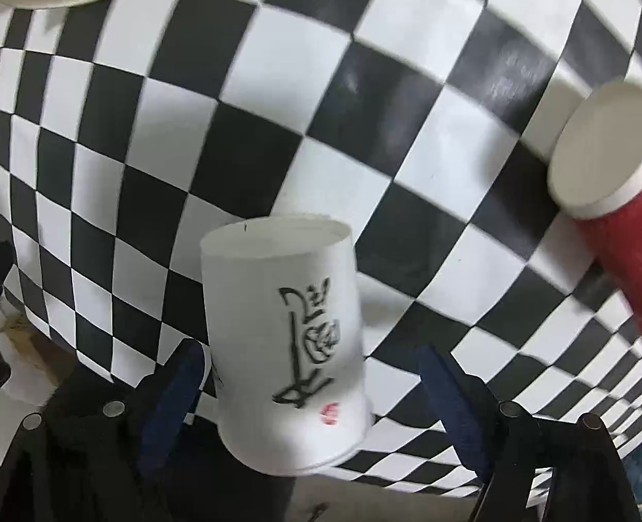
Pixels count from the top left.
which farther the point at (156, 6) or the point at (399, 377): The point at (399, 377).
which farther the point at (339, 501) or the point at (143, 108): The point at (339, 501).
which farther the point at (332, 518) or the point at (326, 176): The point at (332, 518).
depth of the point at (553, 263): 13.4 centimetres.
the point at (143, 108) distance from the point at (399, 377): 20.2 centimetres.
est. distance the point at (156, 6) to the point at (332, 518): 220.8 centimetres.
